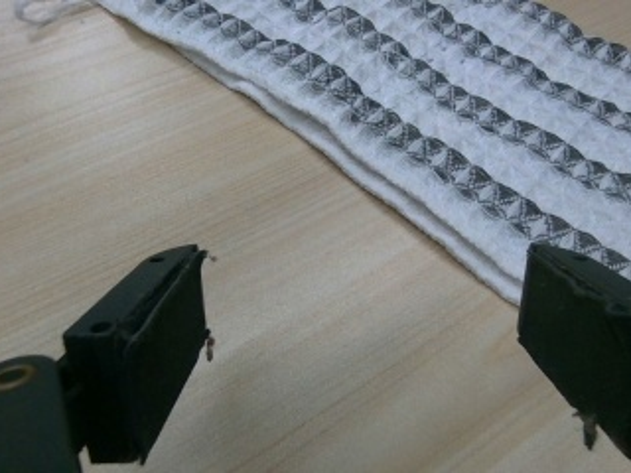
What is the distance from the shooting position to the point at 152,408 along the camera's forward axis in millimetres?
72

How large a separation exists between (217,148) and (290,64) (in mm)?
50

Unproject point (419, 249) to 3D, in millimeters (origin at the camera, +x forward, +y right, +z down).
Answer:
(144, 35, 4)

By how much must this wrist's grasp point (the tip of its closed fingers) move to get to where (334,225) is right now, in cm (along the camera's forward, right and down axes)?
(3.4, -0.7, -1.1)

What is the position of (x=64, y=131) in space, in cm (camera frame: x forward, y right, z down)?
(16.3, -9.4, -4.0)

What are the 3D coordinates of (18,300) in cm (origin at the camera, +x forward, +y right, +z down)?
(13.0, -8.9, 1.9)

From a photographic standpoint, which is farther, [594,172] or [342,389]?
[594,172]

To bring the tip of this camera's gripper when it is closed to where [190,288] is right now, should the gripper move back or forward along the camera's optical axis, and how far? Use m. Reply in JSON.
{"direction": "back", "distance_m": 0.025}

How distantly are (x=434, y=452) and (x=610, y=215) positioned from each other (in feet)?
0.347

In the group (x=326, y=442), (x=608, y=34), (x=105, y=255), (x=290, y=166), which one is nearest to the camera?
(x=326, y=442)

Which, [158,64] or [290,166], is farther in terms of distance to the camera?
[158,64]

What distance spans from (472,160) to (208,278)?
4.11 inches

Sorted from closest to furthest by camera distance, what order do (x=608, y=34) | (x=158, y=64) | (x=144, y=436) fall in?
(x=144, y=436), (x=158, y=64), (x=608, y=34)

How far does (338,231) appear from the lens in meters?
0.146

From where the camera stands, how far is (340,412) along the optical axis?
0.385 ft

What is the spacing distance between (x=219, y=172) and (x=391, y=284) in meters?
0.073

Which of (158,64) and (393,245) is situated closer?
(393,245)

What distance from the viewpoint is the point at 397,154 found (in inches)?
6.26

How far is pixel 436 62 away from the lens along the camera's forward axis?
0.611 ft

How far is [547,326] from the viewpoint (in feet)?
0.272

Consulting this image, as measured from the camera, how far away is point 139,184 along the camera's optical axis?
5.98 inches

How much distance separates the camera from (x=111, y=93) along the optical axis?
173 mm

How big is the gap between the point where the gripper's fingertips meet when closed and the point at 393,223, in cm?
3.9

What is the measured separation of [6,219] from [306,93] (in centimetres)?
11.5

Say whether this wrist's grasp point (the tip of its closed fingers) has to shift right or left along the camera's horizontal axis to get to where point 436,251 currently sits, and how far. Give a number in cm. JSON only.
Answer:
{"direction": "right", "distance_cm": 2.8}

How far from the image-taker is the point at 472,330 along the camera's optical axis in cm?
13.0

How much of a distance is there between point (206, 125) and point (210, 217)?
0.043 metres
